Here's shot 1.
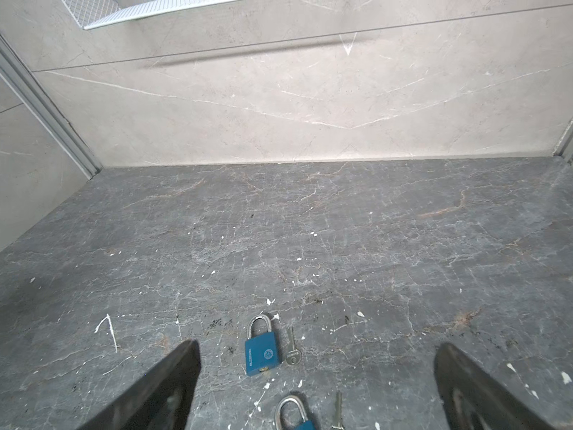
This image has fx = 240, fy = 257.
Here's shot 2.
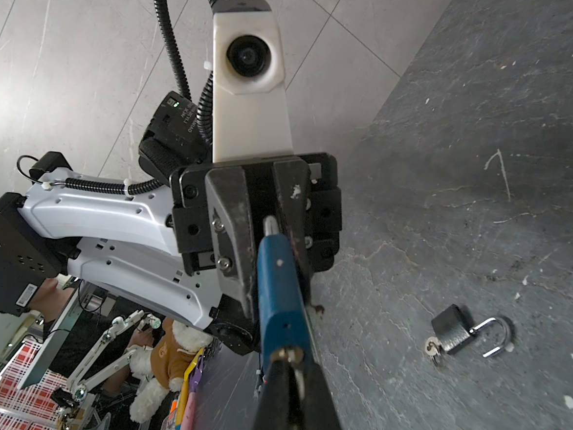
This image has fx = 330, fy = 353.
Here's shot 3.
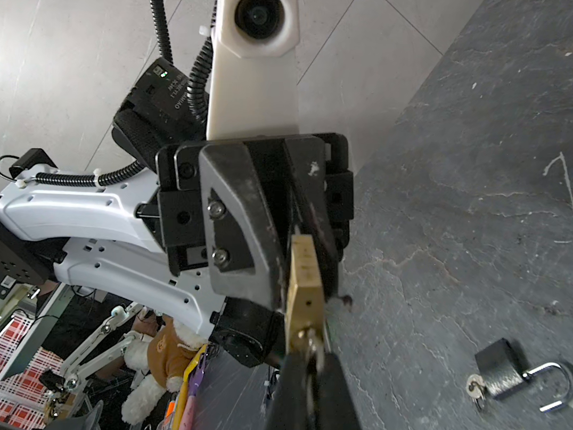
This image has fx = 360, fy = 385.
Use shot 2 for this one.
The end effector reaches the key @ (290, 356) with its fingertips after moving 0.0 inches left, 0.5 inches up and 0.2 inches back.
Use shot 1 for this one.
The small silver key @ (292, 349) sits 8.7 inches from the gripper's fingertips.
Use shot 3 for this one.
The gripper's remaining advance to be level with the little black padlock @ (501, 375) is 4.2 inches.
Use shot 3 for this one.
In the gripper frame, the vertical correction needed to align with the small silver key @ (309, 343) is 0.4 inches up.
